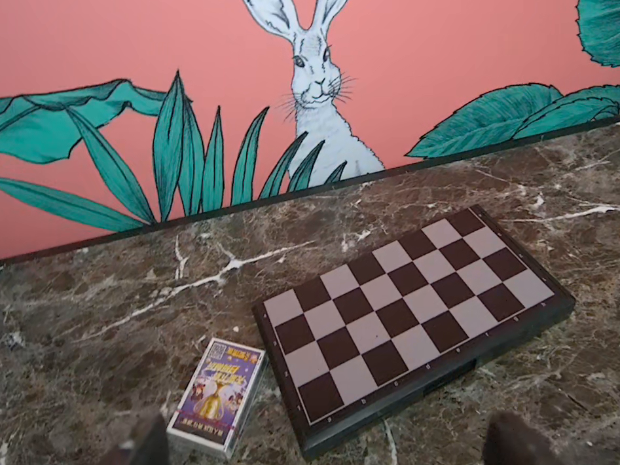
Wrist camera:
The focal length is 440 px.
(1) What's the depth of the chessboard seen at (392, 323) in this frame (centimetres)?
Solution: 41.9 cm
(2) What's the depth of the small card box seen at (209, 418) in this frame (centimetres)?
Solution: 38.7 cm
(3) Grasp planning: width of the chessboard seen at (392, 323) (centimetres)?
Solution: 14.4 cm
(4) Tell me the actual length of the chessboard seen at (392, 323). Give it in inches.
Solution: 10.9 in
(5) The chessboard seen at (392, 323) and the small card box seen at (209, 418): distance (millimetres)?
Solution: 183 mm
